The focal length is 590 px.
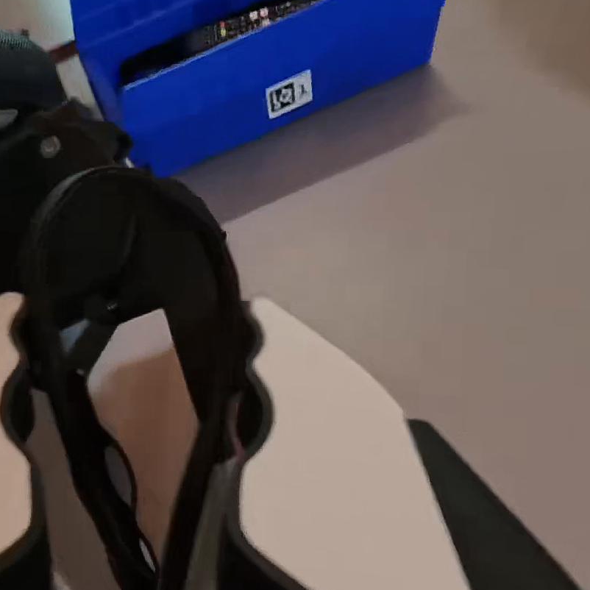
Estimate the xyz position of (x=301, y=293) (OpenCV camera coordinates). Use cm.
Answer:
(0.0, 0.1, 44.0)

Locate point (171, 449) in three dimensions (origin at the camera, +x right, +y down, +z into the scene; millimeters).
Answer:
(-30, 38, 139)

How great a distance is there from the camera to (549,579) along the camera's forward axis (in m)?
0.078

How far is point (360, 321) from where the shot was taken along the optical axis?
420 mm

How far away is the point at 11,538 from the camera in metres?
0.064

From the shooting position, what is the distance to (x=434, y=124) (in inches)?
21.22

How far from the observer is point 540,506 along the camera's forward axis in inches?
13.29

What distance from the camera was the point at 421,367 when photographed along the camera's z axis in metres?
0.394

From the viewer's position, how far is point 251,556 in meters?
0.071

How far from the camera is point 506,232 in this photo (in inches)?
18.02

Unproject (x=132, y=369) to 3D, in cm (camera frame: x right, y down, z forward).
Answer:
(-4.1, 1.9, 14.4)

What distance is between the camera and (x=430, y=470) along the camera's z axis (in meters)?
0.091
